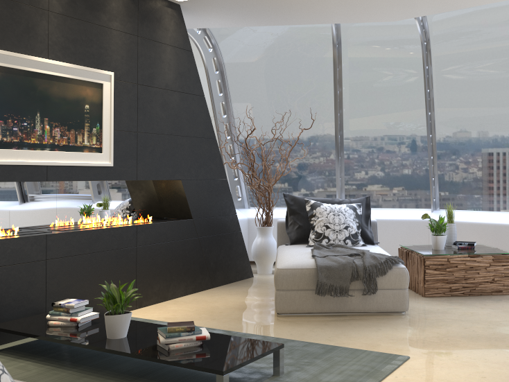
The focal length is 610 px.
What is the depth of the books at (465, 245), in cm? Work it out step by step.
Edge pixels: (452, 245), (475, 246)
True span ≈ 24.1 cm
Apparent span = sqrt((475 - 452)^2 + (246 - 245)^2) = 23 px
Depth = focal length * true span / apparent span = 610 * 24.1 / 23 = 639.2 cm
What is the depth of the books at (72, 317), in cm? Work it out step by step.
Edge pixels: (47, 321), (98, 315)
True span ≈ 35.6 cm
Apparent span = sqrt((98 - 47)^2 + (321 - 315)^2) = 51 px
Depth = focal length * true span / apparent span = 610 * 35.6 / 51 = 425.8 cm
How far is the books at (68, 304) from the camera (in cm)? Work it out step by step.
Edge pixels: (52, 304), (88, 302)
True span ≈ 24.8 cm
Apparent span = sqrt((88 - 52)^2 + (304 - 302)^2) = 36 px
Depth = focal length * true span / apparent span = 610 * 24.8 / 36 = 420.2 cm
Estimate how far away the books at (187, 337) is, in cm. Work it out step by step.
Edge pixels: (157, 339), (210, 338)
True span ≈ 31.7 cm
Apparent span = sqrt((210 - 157)^2 + (339 - 338)^2) = 53 px
Depth = focal length * true span / apparent span = 610 * 31.7 / 53 = 364.8 cm
